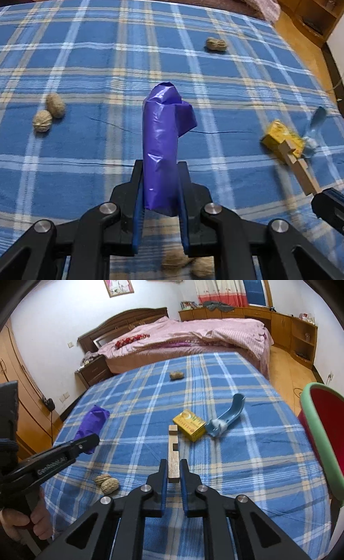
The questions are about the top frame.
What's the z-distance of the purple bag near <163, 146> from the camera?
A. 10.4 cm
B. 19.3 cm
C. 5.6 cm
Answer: A
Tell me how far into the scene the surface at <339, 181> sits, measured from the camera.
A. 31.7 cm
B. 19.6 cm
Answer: B
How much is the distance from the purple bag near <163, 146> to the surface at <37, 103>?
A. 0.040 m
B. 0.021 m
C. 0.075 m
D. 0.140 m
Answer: D
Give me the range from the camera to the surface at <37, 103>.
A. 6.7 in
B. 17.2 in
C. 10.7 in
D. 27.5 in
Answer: A
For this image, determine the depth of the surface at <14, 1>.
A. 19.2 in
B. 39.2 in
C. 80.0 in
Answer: B
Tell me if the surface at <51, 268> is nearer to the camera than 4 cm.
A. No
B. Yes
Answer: A
